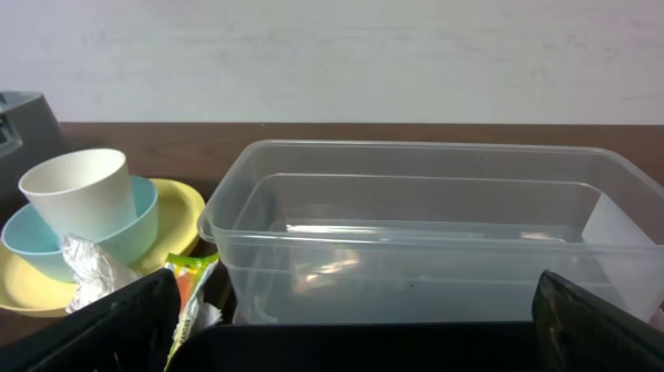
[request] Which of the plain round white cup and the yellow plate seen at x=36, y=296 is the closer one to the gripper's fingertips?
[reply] The plain round white cup.
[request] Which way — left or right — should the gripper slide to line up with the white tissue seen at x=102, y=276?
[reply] Left.
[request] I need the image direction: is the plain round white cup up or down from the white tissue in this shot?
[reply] Up.
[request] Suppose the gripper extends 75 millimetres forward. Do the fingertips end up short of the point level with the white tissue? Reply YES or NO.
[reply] YES.
